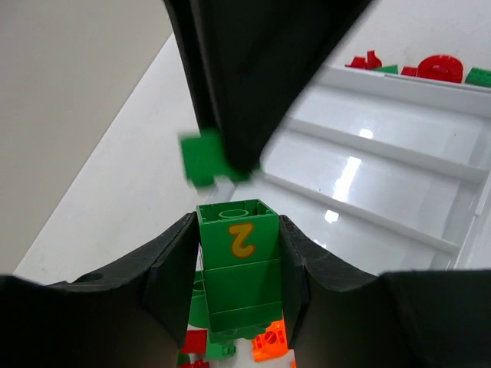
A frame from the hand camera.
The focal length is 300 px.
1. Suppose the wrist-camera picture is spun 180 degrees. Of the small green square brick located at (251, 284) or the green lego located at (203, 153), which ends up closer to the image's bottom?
the green lego
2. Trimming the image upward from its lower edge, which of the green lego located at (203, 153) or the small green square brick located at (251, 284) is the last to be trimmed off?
the green lego
